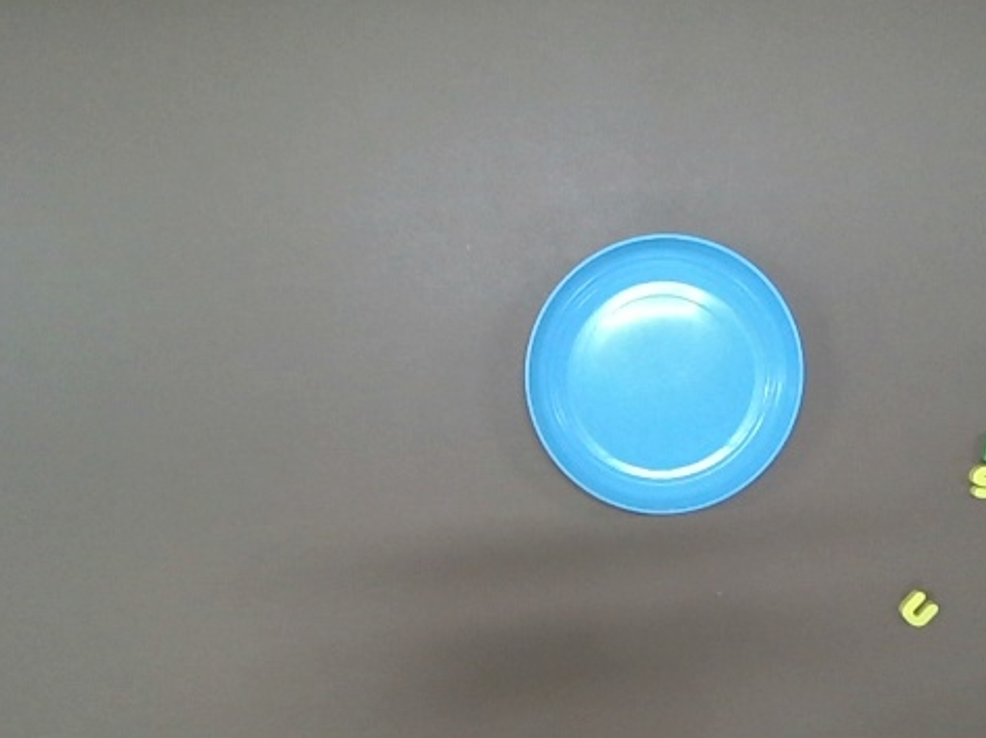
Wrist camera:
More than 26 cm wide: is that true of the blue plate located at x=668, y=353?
no
